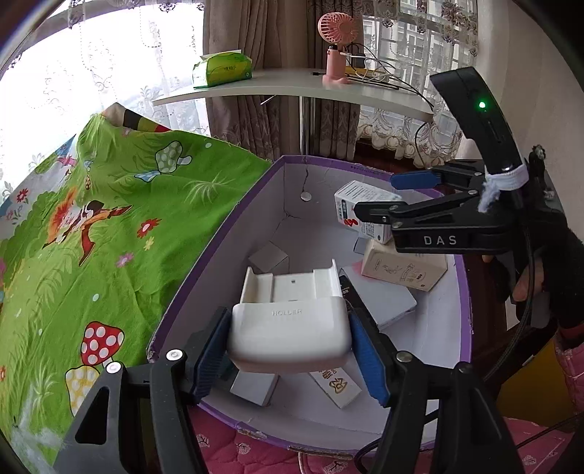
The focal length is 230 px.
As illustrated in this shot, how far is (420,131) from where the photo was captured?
113.9 centimetres

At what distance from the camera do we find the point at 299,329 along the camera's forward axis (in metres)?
0.094

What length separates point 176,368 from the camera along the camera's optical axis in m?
0.066

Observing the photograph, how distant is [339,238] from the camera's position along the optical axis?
0.354 metres

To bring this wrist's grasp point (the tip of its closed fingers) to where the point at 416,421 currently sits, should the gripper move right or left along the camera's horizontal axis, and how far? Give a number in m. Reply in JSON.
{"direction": "right", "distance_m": 0.036}

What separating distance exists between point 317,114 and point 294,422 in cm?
144.4

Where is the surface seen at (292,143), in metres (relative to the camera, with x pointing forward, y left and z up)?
(1.144, -0.027, 0.596)

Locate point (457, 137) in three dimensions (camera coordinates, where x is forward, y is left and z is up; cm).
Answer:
(105.6, -114.7, 77.8)

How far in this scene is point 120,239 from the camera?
0.225 metres

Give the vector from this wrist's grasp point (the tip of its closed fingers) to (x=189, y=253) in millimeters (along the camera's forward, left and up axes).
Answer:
(71, 94, 33)

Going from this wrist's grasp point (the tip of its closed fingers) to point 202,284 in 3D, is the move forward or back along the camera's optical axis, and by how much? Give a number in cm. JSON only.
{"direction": "forward", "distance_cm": 6.5}

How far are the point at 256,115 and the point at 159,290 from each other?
101.0 centimetres

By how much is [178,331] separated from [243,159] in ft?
0.822

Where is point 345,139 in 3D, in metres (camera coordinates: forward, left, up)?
(1.280, -0.369, 0.719)

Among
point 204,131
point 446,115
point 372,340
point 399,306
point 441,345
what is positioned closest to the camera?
point 372,340

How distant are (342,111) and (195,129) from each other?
86.6 cm

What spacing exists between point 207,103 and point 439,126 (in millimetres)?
1408

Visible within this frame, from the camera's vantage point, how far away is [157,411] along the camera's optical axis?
0.145ft

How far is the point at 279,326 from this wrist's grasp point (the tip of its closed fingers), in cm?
3.6

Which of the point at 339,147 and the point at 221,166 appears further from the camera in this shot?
the point at 339,147

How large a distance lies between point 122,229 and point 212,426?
0.254 meters

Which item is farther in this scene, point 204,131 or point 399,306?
point 204,131

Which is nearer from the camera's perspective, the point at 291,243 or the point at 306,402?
the point at 306,402

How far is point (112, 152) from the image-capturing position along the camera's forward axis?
28.8 centimetres

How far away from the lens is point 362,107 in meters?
1.260

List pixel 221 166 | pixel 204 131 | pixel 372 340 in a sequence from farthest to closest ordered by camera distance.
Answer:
pixel 204 131 → pixel 221 166 → pixel 372 340

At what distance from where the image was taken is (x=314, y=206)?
36.1cm
